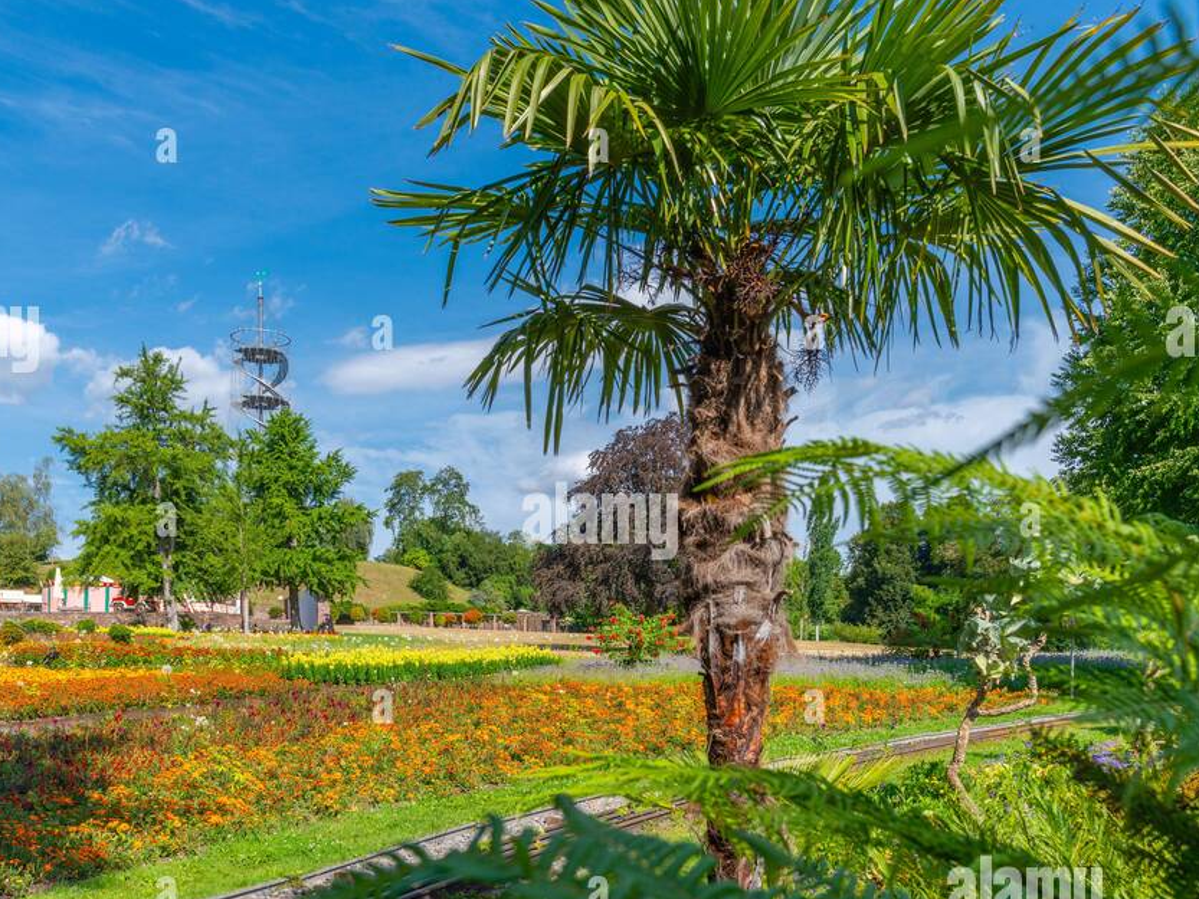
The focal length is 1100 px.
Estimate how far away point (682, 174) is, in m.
3.057
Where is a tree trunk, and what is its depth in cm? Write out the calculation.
Location: (718, 524)
Opposite edges: (730, 878), (736, 272)
Apparent size = √((736 − 730)² + (878 − 272)²) = 606 px
Actual size ≈ 181.0 cm
Depth = focal length × actual size / apparent size = 1100 × 181.0 / 606 = 328.5 cm
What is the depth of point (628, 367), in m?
3.937
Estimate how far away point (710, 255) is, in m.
3.241
